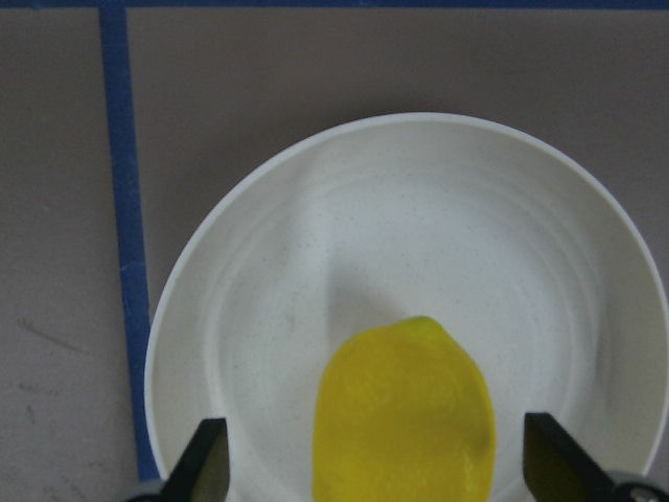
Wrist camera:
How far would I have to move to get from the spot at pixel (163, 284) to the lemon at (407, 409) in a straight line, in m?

0.107 meters

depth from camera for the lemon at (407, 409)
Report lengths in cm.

17.7 centimeters

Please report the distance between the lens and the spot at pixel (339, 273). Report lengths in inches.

7.7 inches

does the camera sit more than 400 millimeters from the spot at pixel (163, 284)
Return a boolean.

False

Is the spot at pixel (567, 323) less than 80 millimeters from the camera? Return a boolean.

False

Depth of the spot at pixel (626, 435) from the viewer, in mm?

195 millimeters

